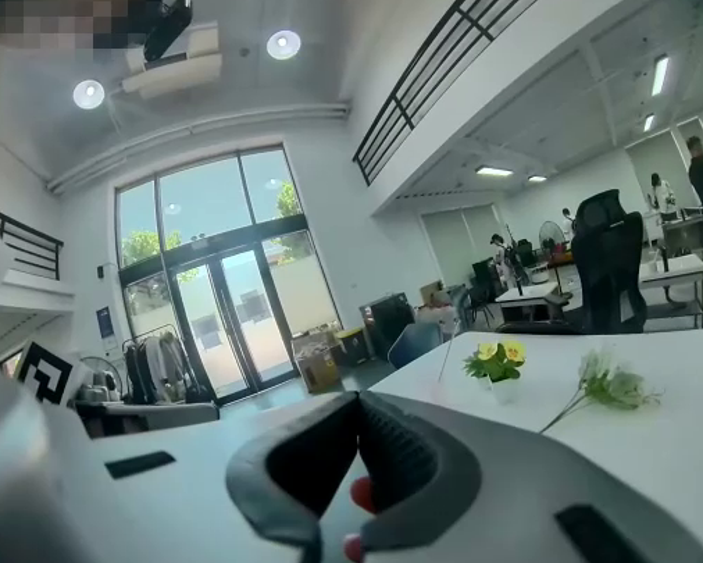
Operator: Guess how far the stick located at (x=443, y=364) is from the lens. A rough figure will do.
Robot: 27 in, roughly.
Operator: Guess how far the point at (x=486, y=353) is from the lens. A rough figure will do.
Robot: 15 in, roughly.
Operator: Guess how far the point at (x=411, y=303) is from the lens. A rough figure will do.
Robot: 150 in, roughly.
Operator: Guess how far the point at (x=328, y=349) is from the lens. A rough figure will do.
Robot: 105 in, roughly.
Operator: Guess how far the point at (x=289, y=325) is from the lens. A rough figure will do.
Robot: 133 in, roughly.
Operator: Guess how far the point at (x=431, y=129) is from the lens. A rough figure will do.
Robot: 81 in, roughly.
